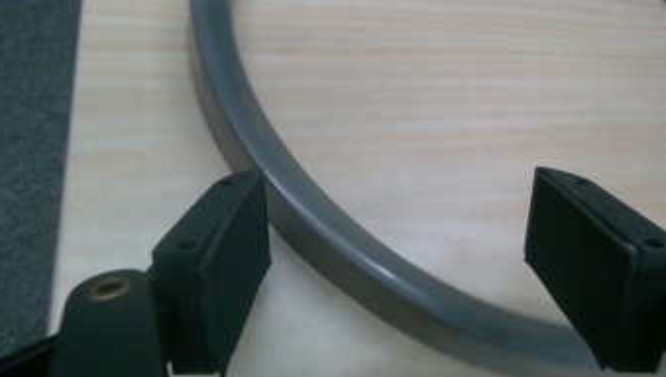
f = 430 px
So how far away from us is the surface at (354, 252) in this picture? Tell me briefly.
0.092 m, roughly.

Are the camera and the surface at (513, 287) less than 0.07 m apart?
No.

What depth would a depth sensor at the camera report for the surface at (122, 24)? Tell me briefly.
Close to 0.142 m.

Based on this photo, what's the distance between the surface at (177, 156) and the surface at (122, 24)? Tell me briefly.
Around 0.053 m.

Quick one: depth of the surface at (537, 156)? Tell me briefly.
About 0.151 m from the camera.

What's farther from the viewpoint: the surface at (537, 209) or the surface at (177, 156)? Answer in a sentence.
The surface at (177, 156) is more distant.

How much distance separates the camera from the surface at (197, 354)? Tell me briefly.
0.068 m.

I need the actual distance from the surface at (537, 156) to the surface at (513, 287), not the on-screen one. Tell me briefly.
About 0.051 m.

